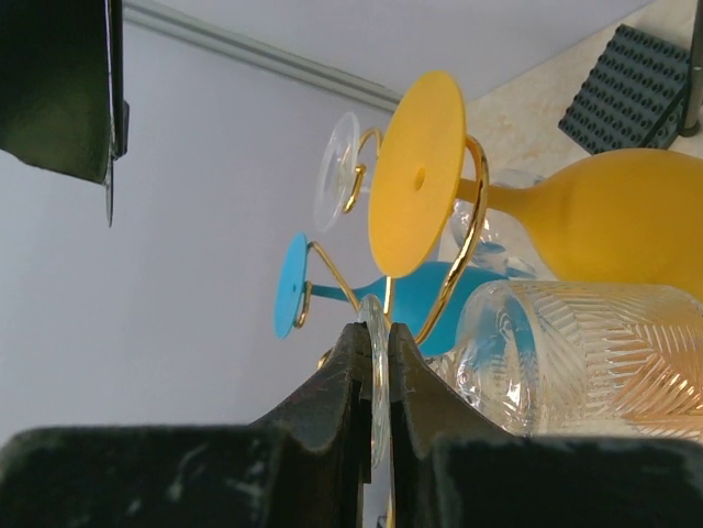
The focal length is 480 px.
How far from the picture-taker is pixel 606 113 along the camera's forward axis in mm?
497

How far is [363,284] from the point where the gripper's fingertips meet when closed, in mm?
680

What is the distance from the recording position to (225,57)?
0.76 metres

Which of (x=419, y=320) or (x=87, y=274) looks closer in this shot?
(x=419, y=320)

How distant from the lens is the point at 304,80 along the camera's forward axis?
788 millimetres

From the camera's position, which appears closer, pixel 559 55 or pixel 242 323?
pixel 559 55

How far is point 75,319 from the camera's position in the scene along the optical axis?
2.233 feet

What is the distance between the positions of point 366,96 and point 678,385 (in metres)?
0.76

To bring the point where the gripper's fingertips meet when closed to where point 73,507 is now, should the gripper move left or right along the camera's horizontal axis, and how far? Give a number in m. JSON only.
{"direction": "left", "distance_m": 0.027}

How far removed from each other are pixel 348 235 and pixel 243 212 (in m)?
0.18

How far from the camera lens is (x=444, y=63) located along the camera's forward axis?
2.321ft

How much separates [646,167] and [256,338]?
0.66 meters

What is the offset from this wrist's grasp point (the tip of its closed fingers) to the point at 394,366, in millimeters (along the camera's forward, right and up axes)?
(-42, 0, -2)

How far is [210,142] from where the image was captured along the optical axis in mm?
746

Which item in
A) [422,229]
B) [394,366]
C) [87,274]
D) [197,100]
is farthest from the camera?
[197,100]

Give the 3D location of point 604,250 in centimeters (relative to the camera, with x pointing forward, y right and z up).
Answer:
(17.8, 9.9, 0.5)

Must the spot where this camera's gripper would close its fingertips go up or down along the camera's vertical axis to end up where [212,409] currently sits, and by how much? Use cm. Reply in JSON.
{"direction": "down", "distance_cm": 20.0}

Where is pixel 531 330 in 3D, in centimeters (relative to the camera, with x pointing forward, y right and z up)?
(13.9, 5.4, -2.0)

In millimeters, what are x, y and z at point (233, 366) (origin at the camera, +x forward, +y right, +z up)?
(751, -181, -159)

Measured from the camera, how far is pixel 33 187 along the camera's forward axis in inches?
26.31

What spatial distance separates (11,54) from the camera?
157 millimetres

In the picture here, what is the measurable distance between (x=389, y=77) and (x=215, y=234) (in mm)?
379

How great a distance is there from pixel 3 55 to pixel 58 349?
61.7 cm

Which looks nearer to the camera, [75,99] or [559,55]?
[75,99]

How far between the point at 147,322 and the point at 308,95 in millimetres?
437

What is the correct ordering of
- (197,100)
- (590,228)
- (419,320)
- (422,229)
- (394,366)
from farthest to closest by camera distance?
(197,100) > (419,320) > (590,228) > (422,229) > (394,366)

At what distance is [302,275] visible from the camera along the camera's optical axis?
30.5 cm
